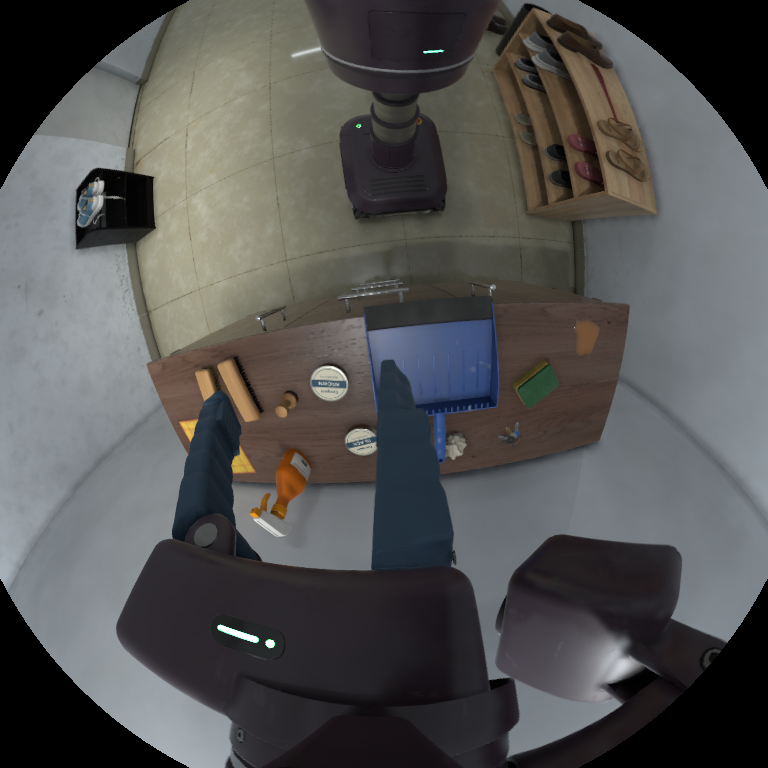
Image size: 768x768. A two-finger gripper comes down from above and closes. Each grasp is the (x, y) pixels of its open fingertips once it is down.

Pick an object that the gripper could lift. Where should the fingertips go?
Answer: [[311, 370], [351, 389]]

